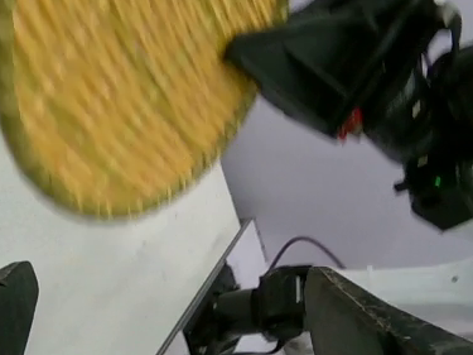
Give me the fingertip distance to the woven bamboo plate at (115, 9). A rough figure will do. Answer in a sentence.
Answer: The gap between the jaw tips and the woven bamboo plate is about 103 millimetres.
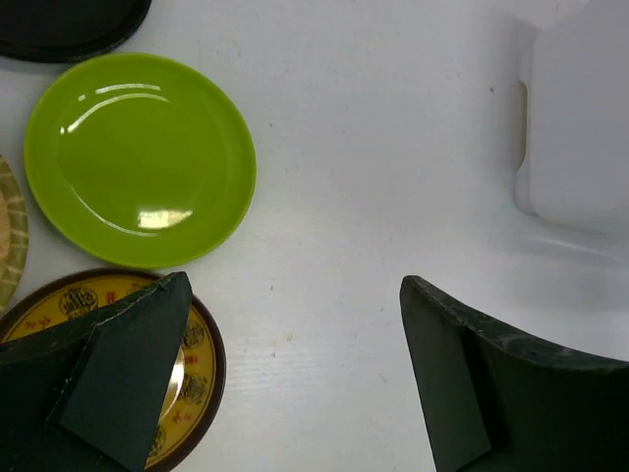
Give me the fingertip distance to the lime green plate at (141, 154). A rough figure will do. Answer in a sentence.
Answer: The gap between the jaw tips and the lime green plate is about 188 millimetres.
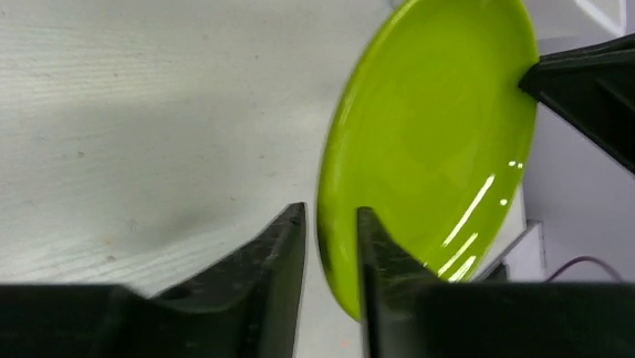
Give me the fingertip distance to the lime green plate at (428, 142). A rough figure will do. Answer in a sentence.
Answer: The gap between the jaw tips and the lime green plate is about 70 millimetres.
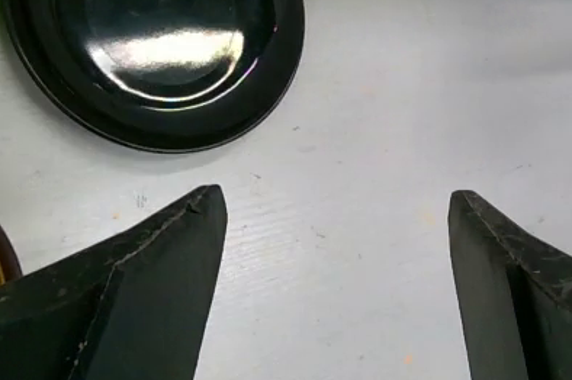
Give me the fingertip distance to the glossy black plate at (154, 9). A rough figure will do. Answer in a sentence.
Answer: The gap between the jaw tips and the glossy black plate is about 192 millimetres.
